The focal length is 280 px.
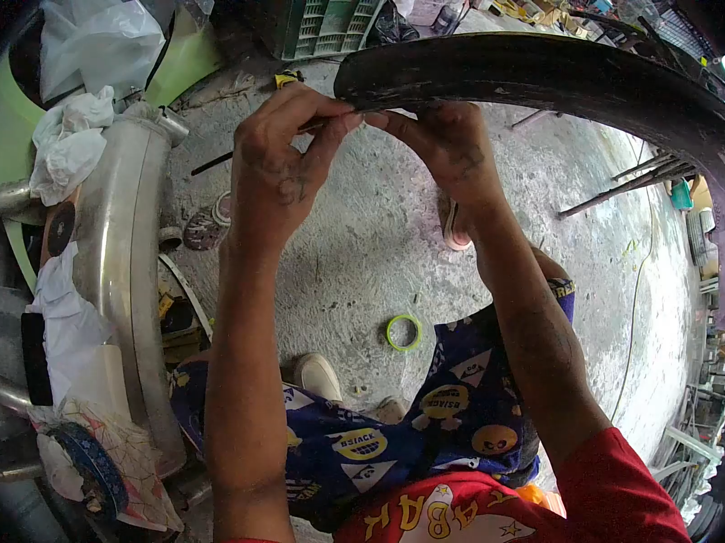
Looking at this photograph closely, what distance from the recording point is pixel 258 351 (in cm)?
20.1

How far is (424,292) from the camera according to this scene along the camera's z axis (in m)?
0.732

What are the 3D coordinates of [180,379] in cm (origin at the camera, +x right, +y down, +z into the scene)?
(-20.4, 11.9, 24.4)

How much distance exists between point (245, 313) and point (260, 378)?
0.054m

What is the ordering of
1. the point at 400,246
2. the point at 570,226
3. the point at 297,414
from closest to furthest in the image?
1. the point at 297,414
2. the point at 400,246
3. the point at 570,226

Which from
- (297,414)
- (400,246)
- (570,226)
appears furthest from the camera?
(570,226)

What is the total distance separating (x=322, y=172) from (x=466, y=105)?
12.5 cm

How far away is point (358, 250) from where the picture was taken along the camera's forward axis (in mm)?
716

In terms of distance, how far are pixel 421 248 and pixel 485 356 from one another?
45.1 cm

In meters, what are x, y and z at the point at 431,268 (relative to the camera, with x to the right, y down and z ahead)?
(0.188, -0.010, 0.746)

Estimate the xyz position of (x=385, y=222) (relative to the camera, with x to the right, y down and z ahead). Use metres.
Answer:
(0.061, -0.131, 0.740)

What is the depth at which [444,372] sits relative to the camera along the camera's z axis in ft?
1.283

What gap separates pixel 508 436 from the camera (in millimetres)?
314

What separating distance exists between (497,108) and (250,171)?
3.701 ft

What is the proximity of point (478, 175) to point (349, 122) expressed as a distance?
11.2cm

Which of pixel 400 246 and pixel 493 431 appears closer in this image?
pixel 493 431

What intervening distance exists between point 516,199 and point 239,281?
37.27 inches

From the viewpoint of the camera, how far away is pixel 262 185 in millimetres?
172

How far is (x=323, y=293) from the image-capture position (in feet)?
2.280

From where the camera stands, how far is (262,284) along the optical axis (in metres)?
0.199

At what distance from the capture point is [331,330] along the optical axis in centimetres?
68.7

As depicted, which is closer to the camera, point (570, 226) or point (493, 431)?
point (493, 431)
